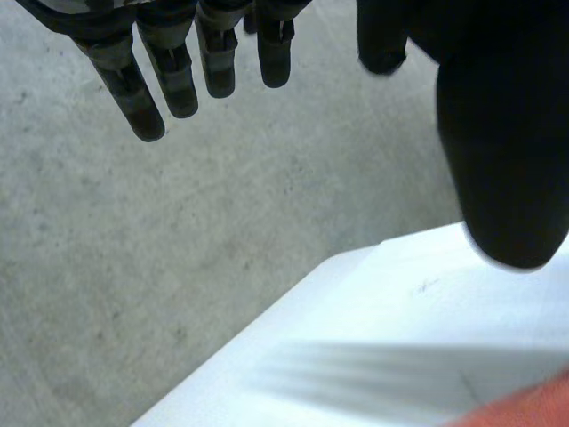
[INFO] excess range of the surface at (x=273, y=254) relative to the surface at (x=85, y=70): 16.9 cm
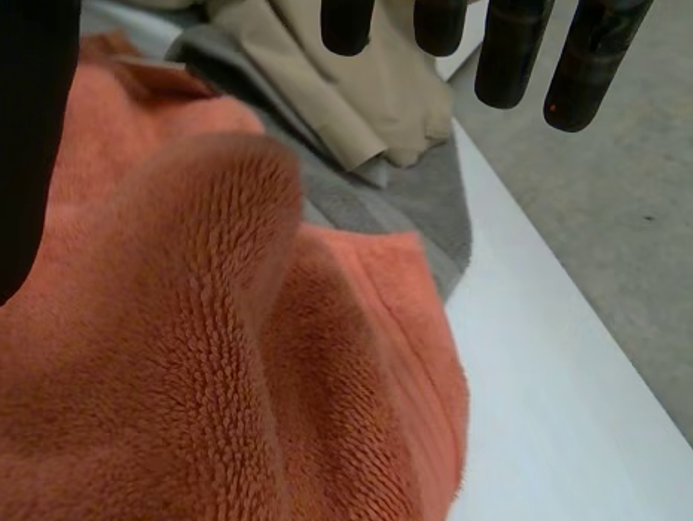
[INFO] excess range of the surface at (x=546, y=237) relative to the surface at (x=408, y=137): 23.2 cm
